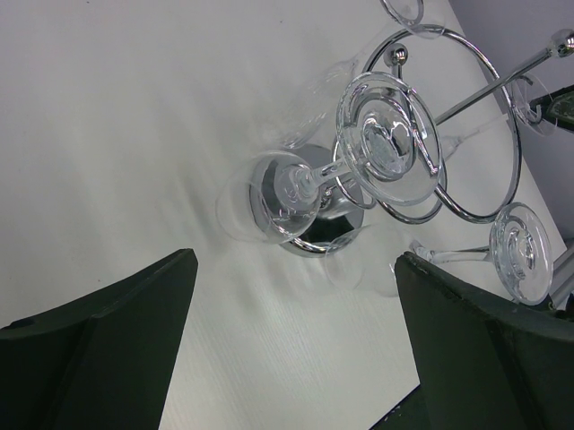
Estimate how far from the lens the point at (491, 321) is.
7.8 cm

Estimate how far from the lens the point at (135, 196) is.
35.8 cm

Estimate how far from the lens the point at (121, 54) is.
38.7 cm

